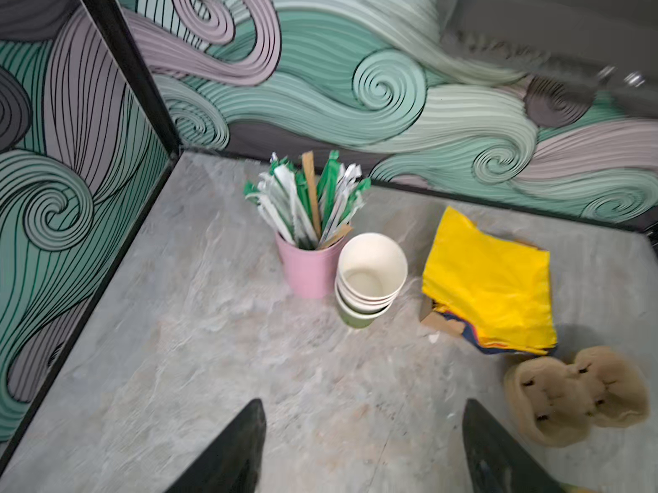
How should I move — left/right, up/down — so the gripper aims at the thin tan stick near (309, 154)?
Just 0.070 m left and 0.023 m up.

In this image, is the pink cup near (309, 266) less than 0.5 m from the tips of the fingers? Write 1 for yes and 0 for no.
1

How far ahead of the fingertips, along the approach axis, is the thin tan stick near (309, 154)?
It's 0.312 m.

